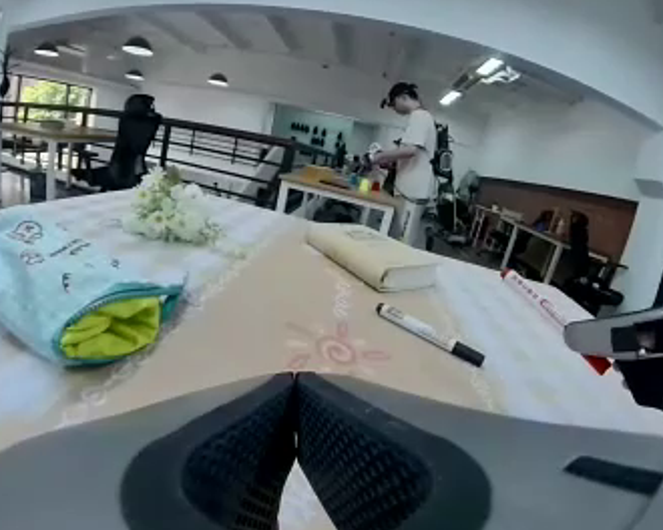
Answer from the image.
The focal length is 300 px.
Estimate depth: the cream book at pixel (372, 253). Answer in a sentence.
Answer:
In camera coordinates, the cream book at pixel (372, 253) has a depth of 512 millimetres.
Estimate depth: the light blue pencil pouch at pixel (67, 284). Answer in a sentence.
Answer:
In camera coordinates, the light blue pencil pouch at pixel (67, 284) has a depth of 179 millimetres.
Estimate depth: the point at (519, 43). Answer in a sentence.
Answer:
In camera coordinates, the point at (519, 43) has a depth of 2137 millimetres.
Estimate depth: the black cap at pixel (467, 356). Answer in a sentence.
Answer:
In camera coordinates, the black cap at pixel (467, 356) has a depth of 349 millimetres.
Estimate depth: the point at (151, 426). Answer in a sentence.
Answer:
In camera coordinates, the point at (151, 426) has a depth of 65 millimetres.
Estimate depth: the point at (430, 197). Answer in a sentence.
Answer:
In camera coordinates, the point at (430, 197) has a depth of 2286 millimetres.
